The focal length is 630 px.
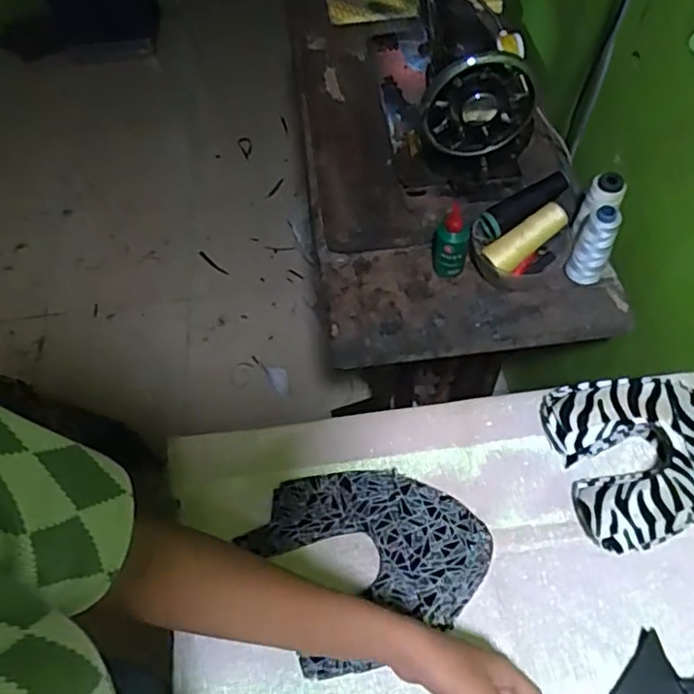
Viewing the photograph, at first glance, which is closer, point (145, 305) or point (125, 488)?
point (125, 488)

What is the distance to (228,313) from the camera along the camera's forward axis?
5.944 ft

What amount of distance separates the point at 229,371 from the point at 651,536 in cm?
125.3

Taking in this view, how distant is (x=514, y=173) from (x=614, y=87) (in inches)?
6.72

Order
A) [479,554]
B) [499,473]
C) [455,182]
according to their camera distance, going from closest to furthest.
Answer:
[479,554] → [499,473] → [455,182]

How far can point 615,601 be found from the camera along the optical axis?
615 millimetres

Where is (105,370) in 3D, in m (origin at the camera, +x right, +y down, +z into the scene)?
(-0.714, 0.070, 1.858)

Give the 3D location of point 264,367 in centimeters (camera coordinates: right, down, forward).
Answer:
(-22.2, 5.6, 168.7)

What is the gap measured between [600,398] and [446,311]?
23.4 cm

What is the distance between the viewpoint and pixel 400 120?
986 millimetres

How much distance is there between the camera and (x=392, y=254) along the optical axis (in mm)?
872

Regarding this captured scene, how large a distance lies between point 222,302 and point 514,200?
46.71 inches

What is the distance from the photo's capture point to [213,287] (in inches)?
74.12

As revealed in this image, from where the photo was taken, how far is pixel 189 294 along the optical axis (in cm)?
189.8

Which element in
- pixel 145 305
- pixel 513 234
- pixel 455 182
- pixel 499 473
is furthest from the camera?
pixel 145 305

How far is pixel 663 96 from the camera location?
2.671 ft

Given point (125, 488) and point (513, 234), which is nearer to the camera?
point (125, 488)

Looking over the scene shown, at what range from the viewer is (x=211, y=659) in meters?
0.60

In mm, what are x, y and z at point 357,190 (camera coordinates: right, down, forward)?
(15, -228, 915)

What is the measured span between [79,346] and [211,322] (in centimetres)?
42.9

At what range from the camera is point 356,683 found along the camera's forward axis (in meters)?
0.59

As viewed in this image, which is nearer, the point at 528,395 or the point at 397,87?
the point at 528,395

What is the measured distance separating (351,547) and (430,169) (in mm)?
541
